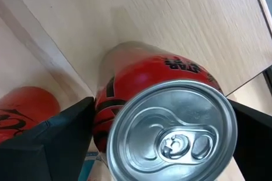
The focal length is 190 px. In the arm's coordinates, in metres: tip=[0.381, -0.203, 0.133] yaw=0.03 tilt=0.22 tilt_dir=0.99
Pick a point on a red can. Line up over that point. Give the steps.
Red can: pixel (161, 117)
Going straight down, the gripper lands at: (160, 106)
Gap right in the image ≈ -0.007 m
Gap up in the image ≈ 0.007 m (measured in the arm's xy plane; from this camera angle, the point appears below the landing spot)
Image right, in the arm's axes = (cos(yaw), sin(yaw)) = (cos(0.03), sin(0.03)) = (1.000, 0.030)
Image up, in the arm's axes = (-sin(yaw), cos(yaw)) = (-0.030, 1.000)
Move = gap right * image right + gap up * image up = -0.007 * (1.000, 0.030) + 0.007 * (-0.030, 1.000) = (-0.007, 0.007) m
Goal = tip + move = (0.381, -0.203) + (-0.007, 0.007) = (0.374, -0.196) m
Distance to move = sqrt((-0.007)^2 + 0.007^2) = 0.010 m
Lined up before moving (within 0.02 m)? 0.010 < 0.02, so yes
